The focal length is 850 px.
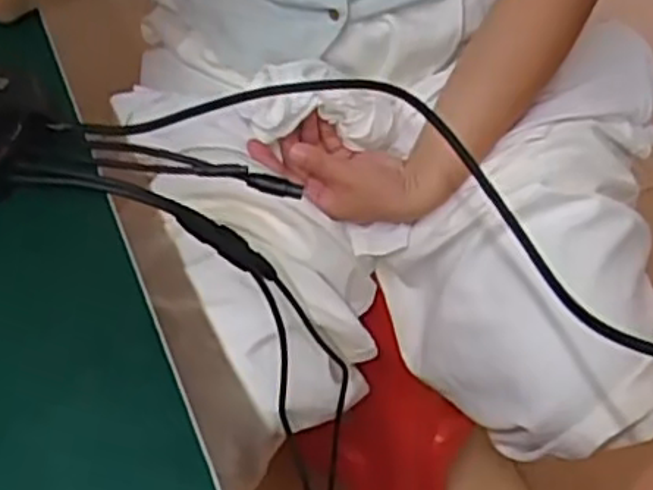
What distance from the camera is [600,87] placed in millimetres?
723

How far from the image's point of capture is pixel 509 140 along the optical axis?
700 mm

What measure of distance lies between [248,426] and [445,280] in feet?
0.69

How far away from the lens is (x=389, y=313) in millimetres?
797

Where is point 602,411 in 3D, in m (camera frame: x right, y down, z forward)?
(0.200, 0.121, 0.623)

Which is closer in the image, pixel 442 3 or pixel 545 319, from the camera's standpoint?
pixel 545 319

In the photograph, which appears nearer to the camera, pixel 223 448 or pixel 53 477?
pixel 53 477

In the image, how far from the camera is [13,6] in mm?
587

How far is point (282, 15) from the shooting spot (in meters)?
0.69

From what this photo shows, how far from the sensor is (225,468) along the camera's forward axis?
0.63 m

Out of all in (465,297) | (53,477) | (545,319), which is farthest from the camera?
(465,297)

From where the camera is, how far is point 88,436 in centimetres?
38.4

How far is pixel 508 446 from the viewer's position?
711 mm

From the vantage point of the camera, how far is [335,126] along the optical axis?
0.70 metres

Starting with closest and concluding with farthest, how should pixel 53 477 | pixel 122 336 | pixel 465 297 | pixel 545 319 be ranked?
pixel 53 477, pixel 122 336, pixel 545 319, pixel 465 297

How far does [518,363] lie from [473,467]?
1.462 ft

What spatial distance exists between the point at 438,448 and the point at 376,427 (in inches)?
4.16

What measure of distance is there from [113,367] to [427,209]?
383 mm

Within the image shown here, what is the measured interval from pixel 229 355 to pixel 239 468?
0.09 metres

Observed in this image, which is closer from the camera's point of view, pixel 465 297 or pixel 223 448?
pixel 223 448

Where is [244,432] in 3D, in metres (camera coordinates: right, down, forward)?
(-0.062, 0.142, 0.632)

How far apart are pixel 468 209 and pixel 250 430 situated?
25.2cm

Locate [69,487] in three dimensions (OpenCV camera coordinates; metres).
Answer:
(-0.115, 0.108, 0.365)
